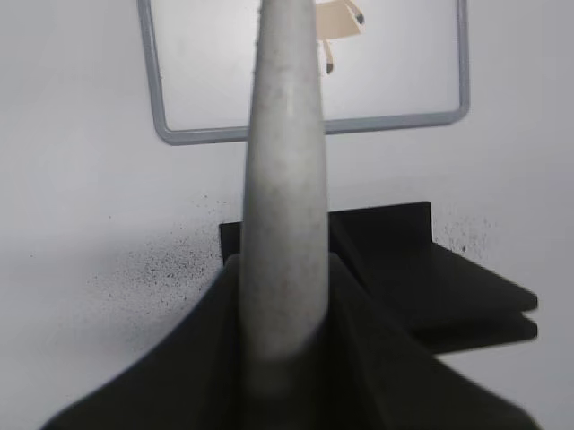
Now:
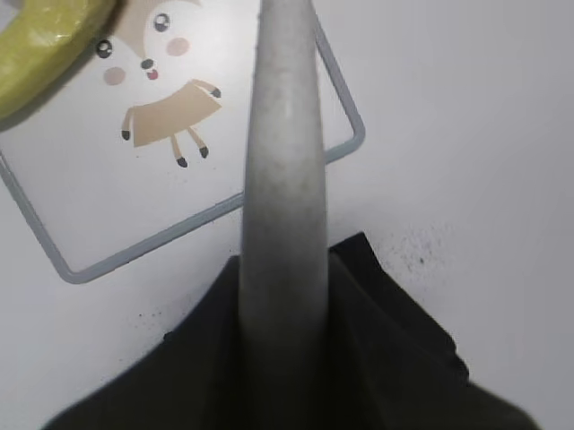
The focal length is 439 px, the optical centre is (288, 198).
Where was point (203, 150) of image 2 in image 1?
[329, 65]
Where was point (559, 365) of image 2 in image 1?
[532, 382]
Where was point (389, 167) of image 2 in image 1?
[473, 152]
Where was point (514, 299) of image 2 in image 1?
hidden
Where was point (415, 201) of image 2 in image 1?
[481, 191]
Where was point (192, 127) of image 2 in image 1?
[328, 41]
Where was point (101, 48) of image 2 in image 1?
out of view
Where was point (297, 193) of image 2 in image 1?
moved
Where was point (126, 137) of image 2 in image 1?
hidden
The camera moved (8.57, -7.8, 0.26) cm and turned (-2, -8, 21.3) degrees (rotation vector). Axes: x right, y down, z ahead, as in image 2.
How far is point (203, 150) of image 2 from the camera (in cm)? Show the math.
Same point in image 1: (329, 65)
Lens distortion: small
Corrected for the turn = (329, 65) rotated by (2, 8, -21.3) degrees = (335, 29)
Shift in x = 335 - 203 = 132 px
Pixels from centre = 335 - 288 = 47 px
Depth = (focal length * move right - pixels from centre * move ahead) / shift = (439 * 8.57 - 47 * 0.26) / 132 = (3762.23 - 12.22) / 132 = 3750.01 / 132 = 28.4 cm
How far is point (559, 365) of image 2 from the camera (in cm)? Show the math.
Same point in image 1: (532, 382)
Lens distortion: small
Corrected for the turn = (532, 382) rotated by (2, 8, -21.3) degrees = (670, 261)
Shift in x = 670 - 559 = 111 px
Pixels from centre = 670 - 288 = 382 px
Depth = (focal length * move right - pixels from centre * move ahead) / shift = (439 * 8.57 - 382 * 0.26) / 111 = (3762.23 - 99.32) / 111 = 3662.91 / 111 = 33.0 cm
